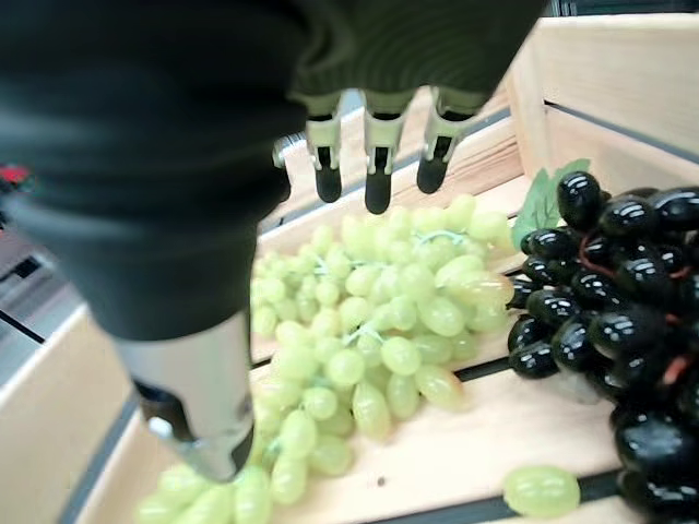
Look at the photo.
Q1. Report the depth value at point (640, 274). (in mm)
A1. 117 mm

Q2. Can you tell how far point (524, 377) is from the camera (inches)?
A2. 6.2 in

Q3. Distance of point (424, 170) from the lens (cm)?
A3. 15.9 cm

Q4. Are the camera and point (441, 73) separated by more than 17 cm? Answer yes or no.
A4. no

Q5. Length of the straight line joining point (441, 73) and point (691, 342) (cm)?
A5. 11.2 cm

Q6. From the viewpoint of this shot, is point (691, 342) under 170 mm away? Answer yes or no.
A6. yes

